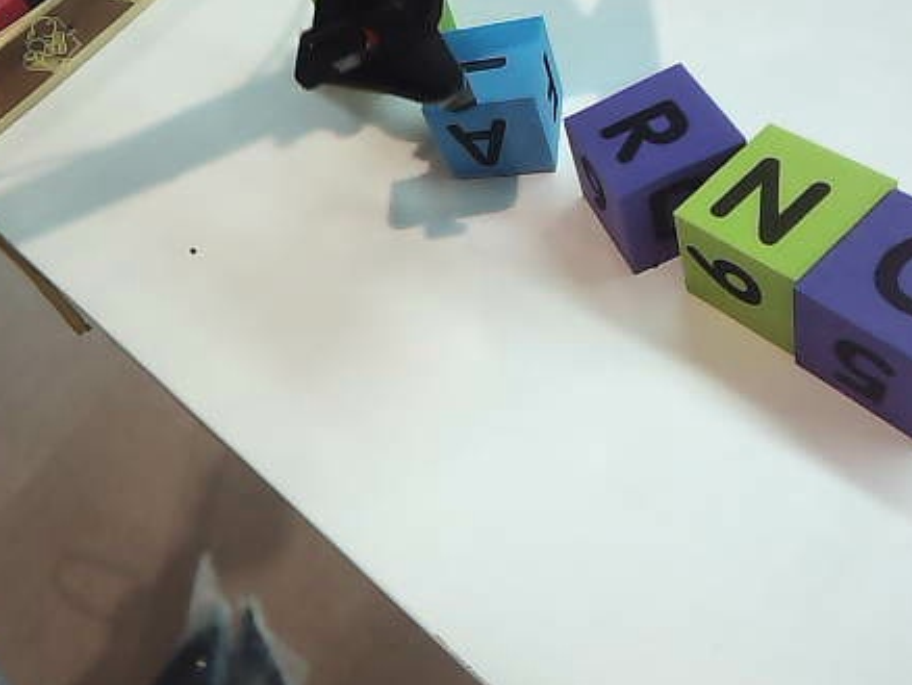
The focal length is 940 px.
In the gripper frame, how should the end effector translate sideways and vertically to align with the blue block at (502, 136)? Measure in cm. In the tool frame, pointing the fingers straight at the blue block at (502, 136) calls for a shift of 8.4 centimeters to the right and 9.2 centimeters down.
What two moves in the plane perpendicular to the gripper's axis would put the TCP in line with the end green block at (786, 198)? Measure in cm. The alignment correction needed for the end green block at (786, 198) in gripper coordinates is 16.3 centimeters to the right and 7.1 centimeters down.
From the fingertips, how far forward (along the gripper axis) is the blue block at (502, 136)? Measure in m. Projected onto the approach axis, the distance from the fingertips to the blue block at (502, 136) comes to 0.324 meters.
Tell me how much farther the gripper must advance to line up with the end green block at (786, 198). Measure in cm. The gripper's remaining advance to be level with the end green block at (786, 198) is 22.8 centimeters.
